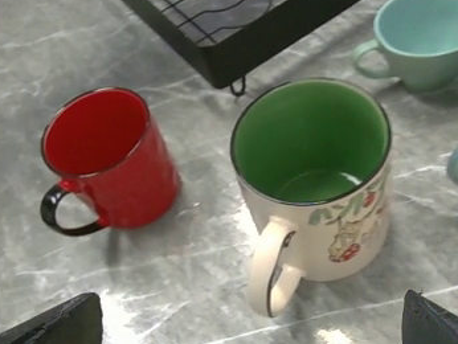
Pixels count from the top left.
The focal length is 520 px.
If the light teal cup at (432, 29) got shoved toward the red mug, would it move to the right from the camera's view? no
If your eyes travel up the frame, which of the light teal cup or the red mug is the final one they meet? the light teal cup
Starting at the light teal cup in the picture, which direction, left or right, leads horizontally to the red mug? left
